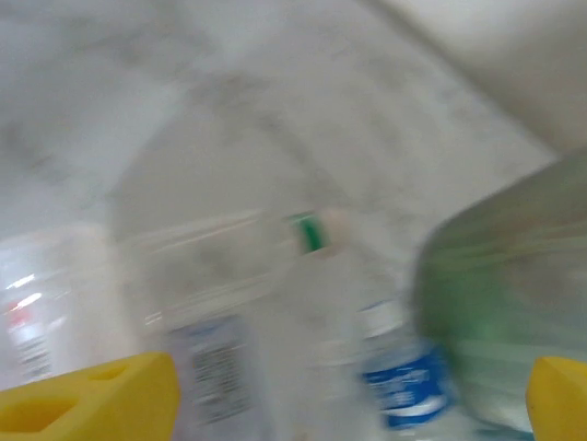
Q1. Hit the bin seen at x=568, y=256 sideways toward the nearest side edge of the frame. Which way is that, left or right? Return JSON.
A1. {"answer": "right"}

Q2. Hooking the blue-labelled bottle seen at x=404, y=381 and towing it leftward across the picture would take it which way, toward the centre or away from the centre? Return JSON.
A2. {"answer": "toward the centre"}

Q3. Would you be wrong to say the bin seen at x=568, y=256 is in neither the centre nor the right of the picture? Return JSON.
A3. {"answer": "yes"}

